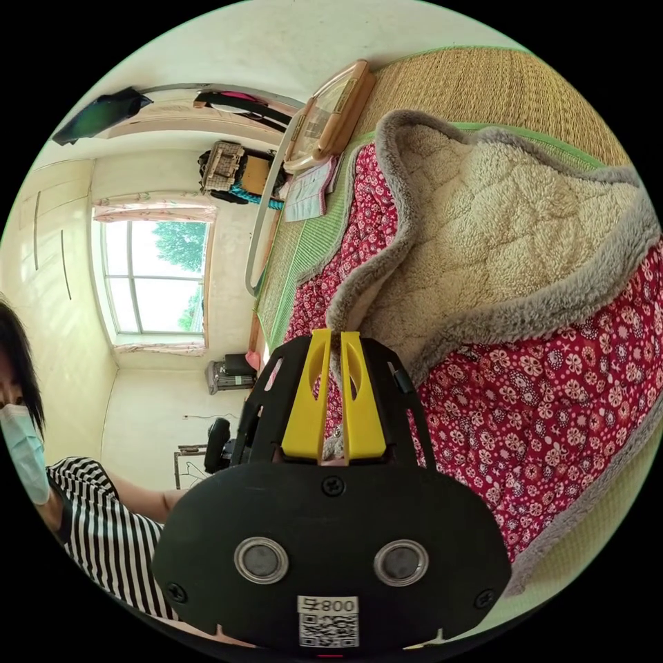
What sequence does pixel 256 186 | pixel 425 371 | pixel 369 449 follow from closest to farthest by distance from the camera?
pixel 369 449, pixel 425 371, pixel 256 186

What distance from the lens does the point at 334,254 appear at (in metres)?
0.306

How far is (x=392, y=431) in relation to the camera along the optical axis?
0.065m

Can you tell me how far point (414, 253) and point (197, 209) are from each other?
9.191 ft

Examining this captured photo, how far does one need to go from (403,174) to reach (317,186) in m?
0.327

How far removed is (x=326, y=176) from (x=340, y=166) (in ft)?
0.149

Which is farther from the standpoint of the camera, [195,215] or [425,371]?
[195,215]

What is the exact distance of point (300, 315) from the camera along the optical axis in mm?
396

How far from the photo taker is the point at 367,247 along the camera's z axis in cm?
24.2

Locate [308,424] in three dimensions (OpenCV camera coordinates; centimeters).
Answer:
(-1.0, 3.2, 6.8)

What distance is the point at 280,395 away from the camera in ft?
0.253

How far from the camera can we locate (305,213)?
1.553ft

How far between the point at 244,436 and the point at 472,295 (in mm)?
188

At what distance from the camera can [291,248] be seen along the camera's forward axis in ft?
1.882

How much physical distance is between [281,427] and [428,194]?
0.255 m

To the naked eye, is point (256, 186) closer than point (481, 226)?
No

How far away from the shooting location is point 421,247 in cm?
18.2

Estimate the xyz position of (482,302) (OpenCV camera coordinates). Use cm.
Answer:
(12.5, -3.1, 13.6)

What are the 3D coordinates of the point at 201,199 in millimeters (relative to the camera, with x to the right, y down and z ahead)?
(-1618, -1688, 1666)

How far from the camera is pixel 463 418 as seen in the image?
0.139 metres

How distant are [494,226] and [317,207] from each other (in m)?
0.409

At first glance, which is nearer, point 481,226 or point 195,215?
point 481,226

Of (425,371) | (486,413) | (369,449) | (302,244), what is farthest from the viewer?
(302,244)
